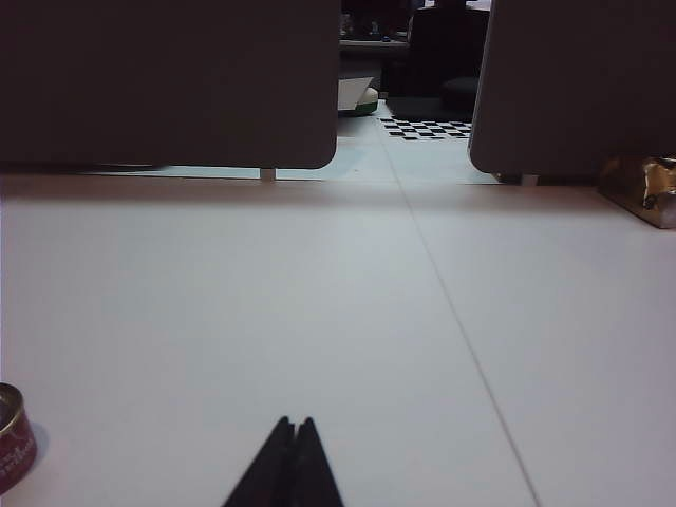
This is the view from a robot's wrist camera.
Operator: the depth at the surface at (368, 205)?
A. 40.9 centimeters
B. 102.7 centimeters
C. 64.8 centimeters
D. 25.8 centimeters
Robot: C
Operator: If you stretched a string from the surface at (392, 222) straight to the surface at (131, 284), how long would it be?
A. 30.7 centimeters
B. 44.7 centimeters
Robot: A
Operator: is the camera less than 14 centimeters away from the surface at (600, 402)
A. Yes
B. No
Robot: B
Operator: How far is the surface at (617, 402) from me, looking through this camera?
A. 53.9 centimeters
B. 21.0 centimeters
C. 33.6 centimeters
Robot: C
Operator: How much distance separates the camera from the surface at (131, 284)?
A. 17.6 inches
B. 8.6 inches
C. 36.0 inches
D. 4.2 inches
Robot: A
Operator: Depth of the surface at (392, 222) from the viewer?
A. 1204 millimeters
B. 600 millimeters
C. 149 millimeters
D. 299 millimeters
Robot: B
